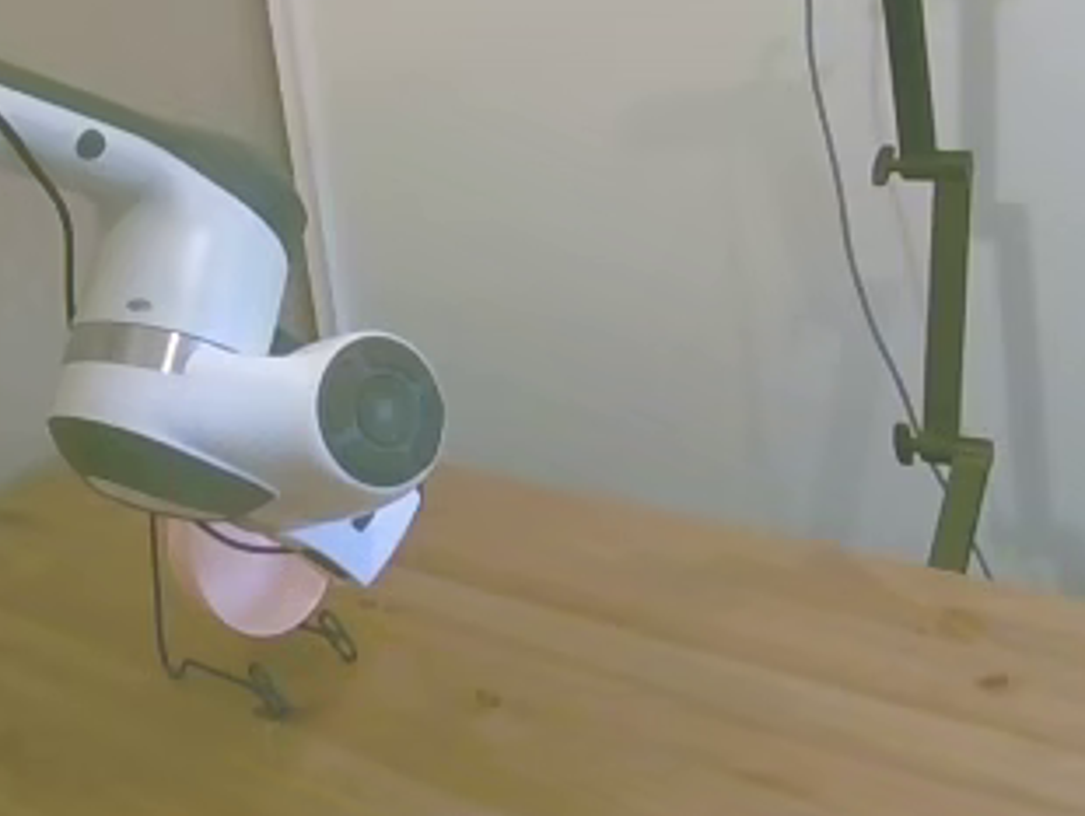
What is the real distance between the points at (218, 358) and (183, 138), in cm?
10.6
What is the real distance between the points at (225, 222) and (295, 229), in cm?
4.5
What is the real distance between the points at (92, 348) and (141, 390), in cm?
3.4
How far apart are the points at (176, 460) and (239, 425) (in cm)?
3.3
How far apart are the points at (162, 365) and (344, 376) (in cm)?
8.2
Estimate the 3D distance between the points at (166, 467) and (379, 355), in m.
0.11
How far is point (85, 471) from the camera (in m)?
0.63
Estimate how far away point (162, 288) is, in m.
0.62
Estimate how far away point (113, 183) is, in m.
0.63
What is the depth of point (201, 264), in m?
0.63
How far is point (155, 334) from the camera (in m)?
0.62
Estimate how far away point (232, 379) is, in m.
0.61
